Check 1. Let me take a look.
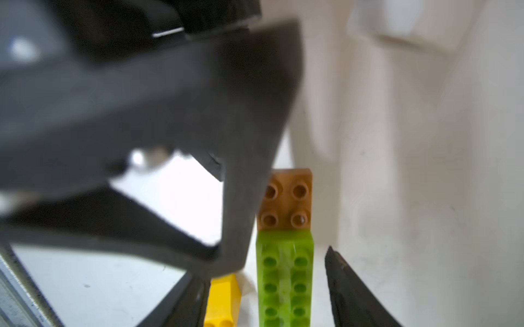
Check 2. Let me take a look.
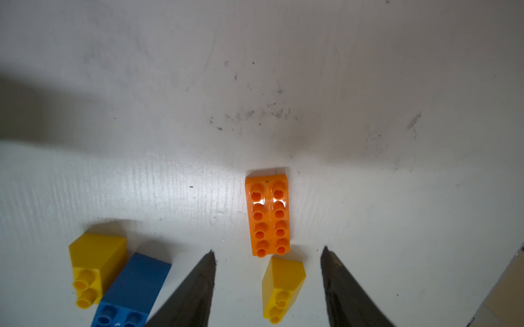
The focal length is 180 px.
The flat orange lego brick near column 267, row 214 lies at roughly 14 cm from the camera.
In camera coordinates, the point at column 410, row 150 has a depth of 16 cm.
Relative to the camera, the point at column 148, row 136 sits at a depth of 13 cm.
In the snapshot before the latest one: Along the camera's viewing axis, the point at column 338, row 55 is 13 cm out.
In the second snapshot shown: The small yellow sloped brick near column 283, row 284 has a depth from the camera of 15 cm.
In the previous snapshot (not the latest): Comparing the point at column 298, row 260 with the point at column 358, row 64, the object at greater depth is the point at column 358, row 64.
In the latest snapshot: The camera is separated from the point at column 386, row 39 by 13 cm.
